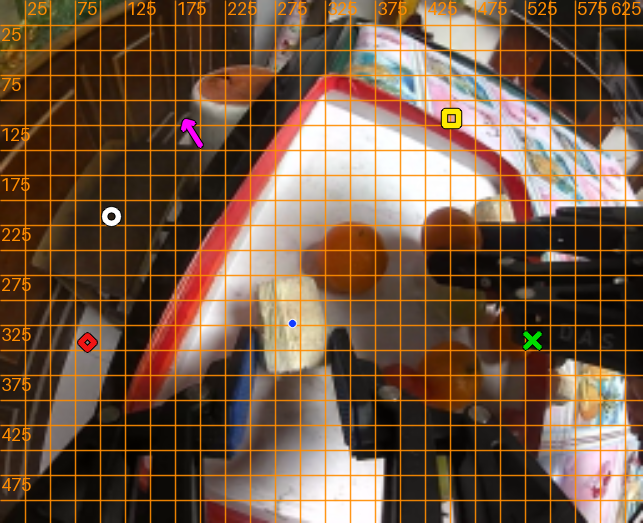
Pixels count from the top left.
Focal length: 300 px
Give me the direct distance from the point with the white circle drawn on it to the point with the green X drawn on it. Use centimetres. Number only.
60.7
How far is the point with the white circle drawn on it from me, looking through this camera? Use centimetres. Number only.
46.1
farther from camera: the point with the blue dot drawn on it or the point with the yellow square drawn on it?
point with the yellow square drawn on it
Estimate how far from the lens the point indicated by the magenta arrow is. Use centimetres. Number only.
115.9
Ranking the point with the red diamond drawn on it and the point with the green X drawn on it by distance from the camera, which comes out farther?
point with the red diamond drawn on it
